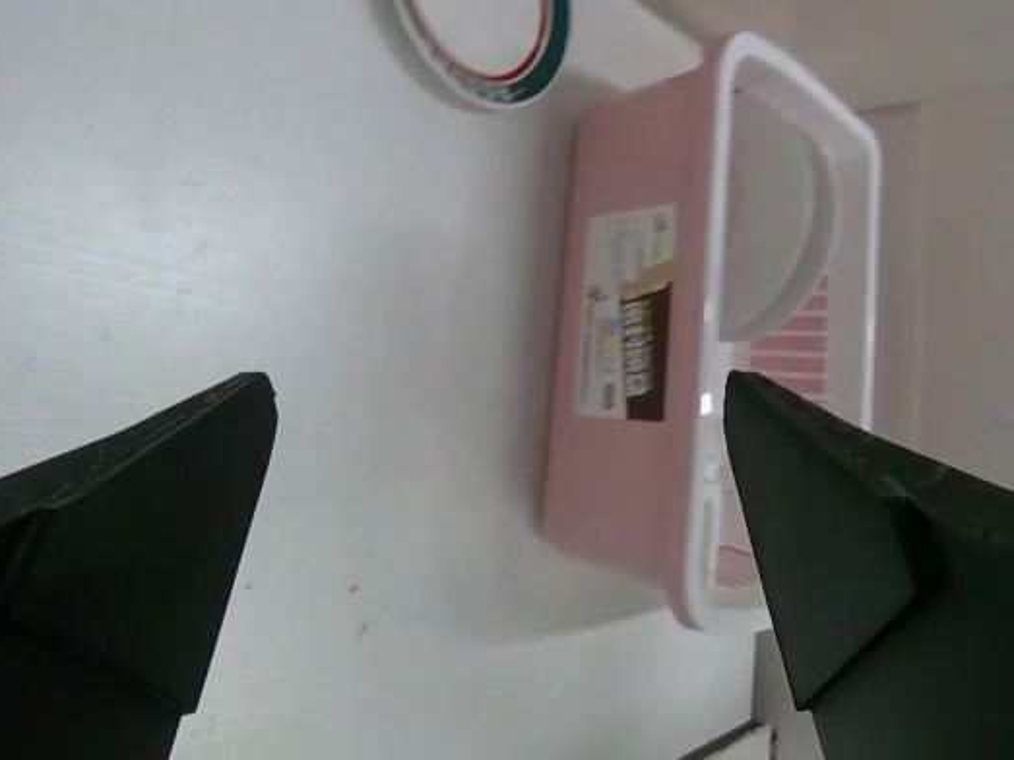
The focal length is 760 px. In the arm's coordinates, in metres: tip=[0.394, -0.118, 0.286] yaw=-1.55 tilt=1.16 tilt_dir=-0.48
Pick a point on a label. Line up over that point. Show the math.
Label: at (631, 245)
Spot straight below the gripper: (58, 365)
Gap right in the picture ≈ 0.343 m
Gap up in the picture ≈ 0.077 m
Picture right, in the arm's axes = (cos(yaw), sin(yaw)) = (cos(-1.55), sin(-1.55)) = (0.021, -1.000)
Picture up, in the arm's axes = (-sin(yaw), cos(yaw)) = (1.000, 0.021)
Move = gap right × picture right + gap up × picture up = 0.343 × (0.021, -1.000) + 0.077 × (1.000, 0.021) = (0.084, -0.341) m
Goal = tip + move = (0.394, -0.118) + (0.084, -0.341) = (0.478, -0.459) m
Length of the move = √(0.084² + (-0.341)²) = 0.351 m
Lined up before moving (within 0.02 m)? 0.351 ≥ 0.02, so no
